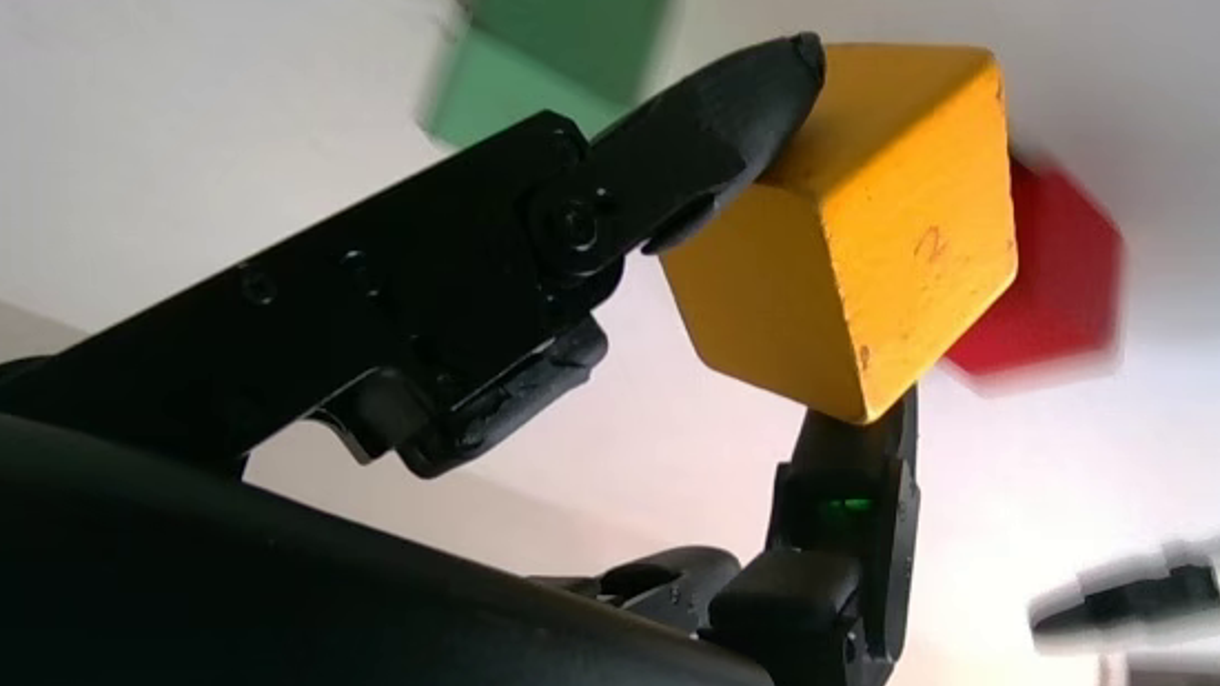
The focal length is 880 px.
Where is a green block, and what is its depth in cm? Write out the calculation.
Location: (557, 25)
Endpoints: (461, 10), (644, 84)
Size in the image = sqrt((644 - 461)^2 + (84 - 10)^2) = 197 px
Real size: about 4.5 cm
Depth = focal length * real size / size in the image = 880 * 4.5 / 197 = 20.1 cm
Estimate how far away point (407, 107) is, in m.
0.300
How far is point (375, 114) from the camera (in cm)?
30.8
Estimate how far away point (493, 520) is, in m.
0.829
